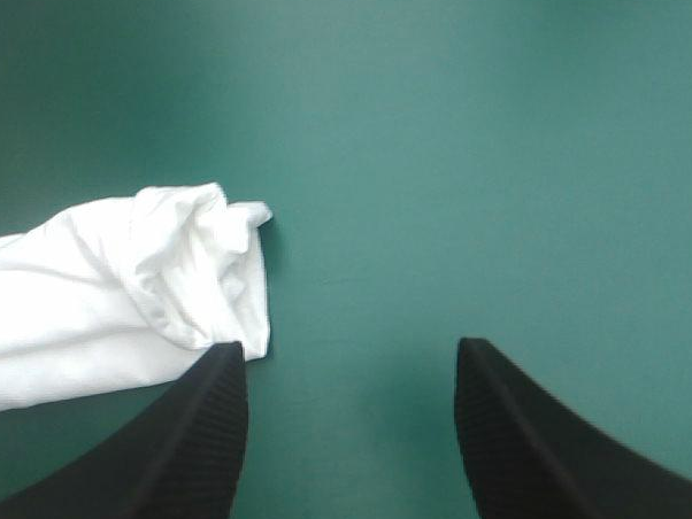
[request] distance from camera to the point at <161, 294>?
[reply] approximately 375mm
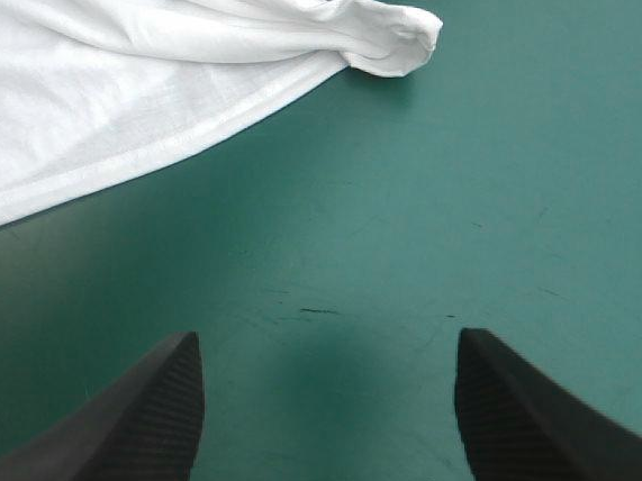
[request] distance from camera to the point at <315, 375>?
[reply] approximately 315mm
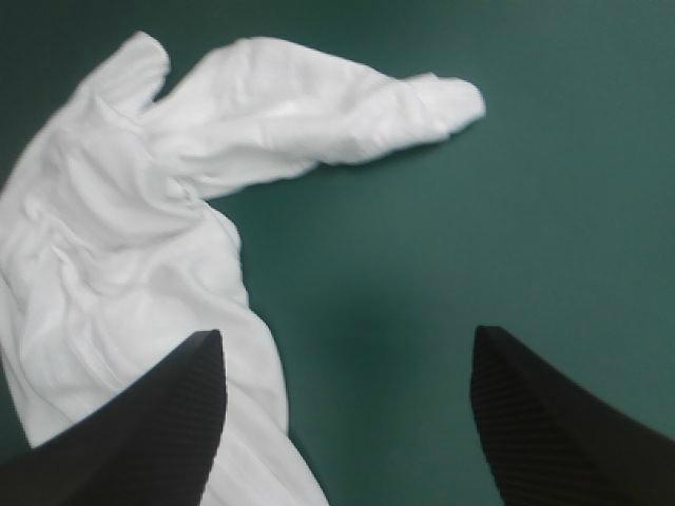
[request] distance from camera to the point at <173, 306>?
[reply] approximately 328mm
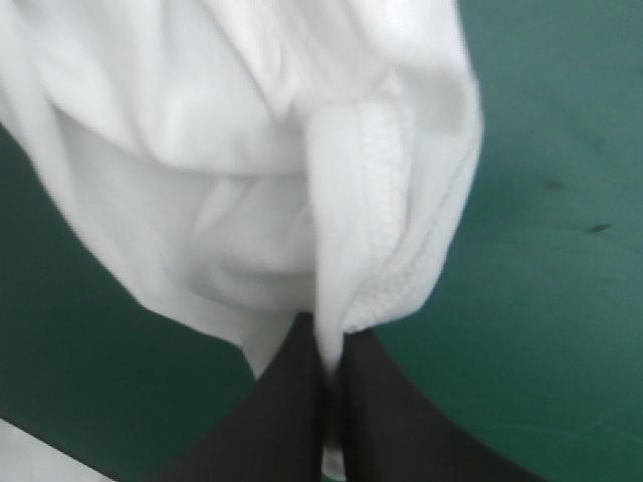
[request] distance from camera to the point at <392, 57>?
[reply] approximately 135mm
